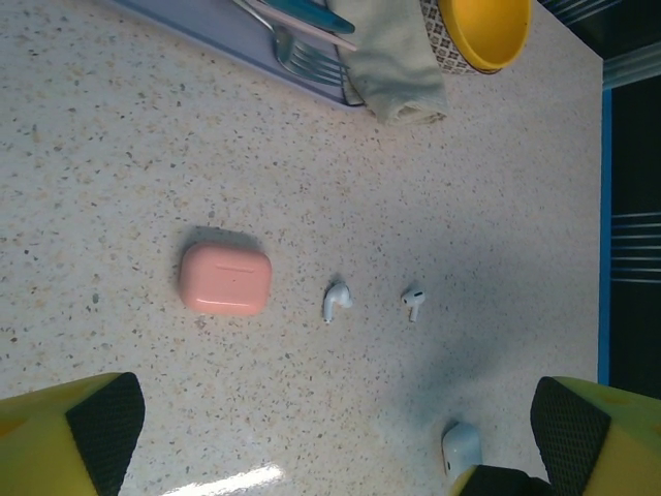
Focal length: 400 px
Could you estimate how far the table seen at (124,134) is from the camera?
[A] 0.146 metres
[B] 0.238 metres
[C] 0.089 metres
[B]
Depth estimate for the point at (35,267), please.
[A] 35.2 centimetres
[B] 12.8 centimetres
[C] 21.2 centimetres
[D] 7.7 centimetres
[C]
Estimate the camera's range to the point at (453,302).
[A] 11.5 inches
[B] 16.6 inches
[B]
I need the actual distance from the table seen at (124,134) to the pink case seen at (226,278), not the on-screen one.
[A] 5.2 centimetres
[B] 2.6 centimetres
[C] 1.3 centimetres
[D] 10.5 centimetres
[D]
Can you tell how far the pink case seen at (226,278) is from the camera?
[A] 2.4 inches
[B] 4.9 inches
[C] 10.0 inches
[C]
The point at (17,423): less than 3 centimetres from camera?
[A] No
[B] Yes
[A]
